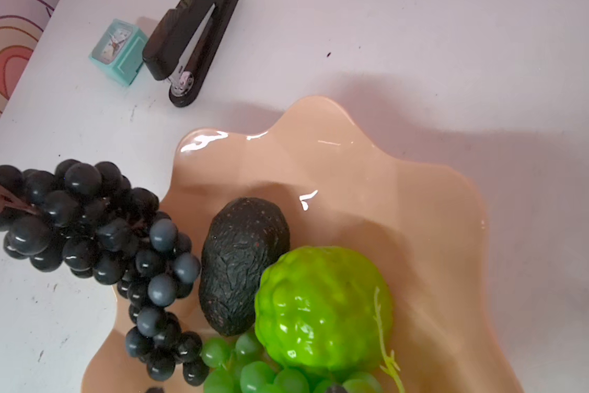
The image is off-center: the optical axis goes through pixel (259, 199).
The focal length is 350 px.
- What are the camera-frame x, y, z coordinates of the small teal clock, in cm? The axes are x right, y up, z backward.
= (-15.3, 16.5, -41.6)
- Where is the dark avocado located with respect to the camera? Answer as x, y, z in cm, with axes x right, y up, z backward.
= (0.2, -1.6, -21.6)
- What translation vector, in cm, points from the camera to the bumpy lime-green ball? Axes: x right, y up, z backward.
= (3.7, -3.8, -17.0)
- Give the 3D coordinates of the black stapler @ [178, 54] relative to the camera origin, in cm, with the axis convention x right, y up, z backward.
= (-6.5, 13.5, -34.1)
